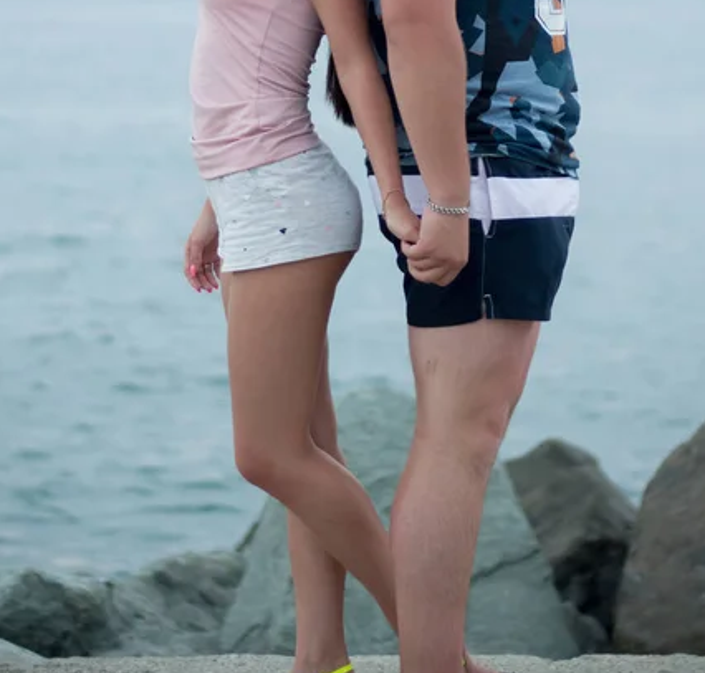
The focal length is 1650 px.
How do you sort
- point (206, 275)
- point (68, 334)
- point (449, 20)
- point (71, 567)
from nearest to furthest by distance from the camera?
point (449, 20) < point (206, 275) < point (71, 567) < point (68, 334)

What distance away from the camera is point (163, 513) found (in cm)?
1043

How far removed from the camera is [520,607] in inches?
204

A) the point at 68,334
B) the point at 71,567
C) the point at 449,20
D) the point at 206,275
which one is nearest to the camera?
the point at 449,20

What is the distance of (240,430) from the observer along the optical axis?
3.00m

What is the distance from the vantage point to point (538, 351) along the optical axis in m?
15.0

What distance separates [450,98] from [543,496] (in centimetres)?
347

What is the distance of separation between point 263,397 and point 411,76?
647mm

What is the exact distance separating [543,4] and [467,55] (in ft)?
0.53

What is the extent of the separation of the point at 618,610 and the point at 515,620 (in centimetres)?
32

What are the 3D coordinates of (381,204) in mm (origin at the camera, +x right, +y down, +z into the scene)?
(51, -235, 2928)

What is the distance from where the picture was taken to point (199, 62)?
3.00 metres

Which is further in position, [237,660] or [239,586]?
[239,586]

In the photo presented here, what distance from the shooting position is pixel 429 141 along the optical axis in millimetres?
2782

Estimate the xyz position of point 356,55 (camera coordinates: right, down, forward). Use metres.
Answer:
(0.01, -0.49, 2.85)

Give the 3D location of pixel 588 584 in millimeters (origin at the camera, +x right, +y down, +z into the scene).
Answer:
(804, 846, 5626)

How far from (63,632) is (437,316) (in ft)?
8.43

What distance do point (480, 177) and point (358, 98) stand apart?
0.25 meters

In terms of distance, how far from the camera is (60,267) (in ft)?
66.0

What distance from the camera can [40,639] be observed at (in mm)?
4983

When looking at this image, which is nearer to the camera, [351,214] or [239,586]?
[351,214]

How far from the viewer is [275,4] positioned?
2.89m

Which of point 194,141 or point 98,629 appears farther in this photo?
point 98,629
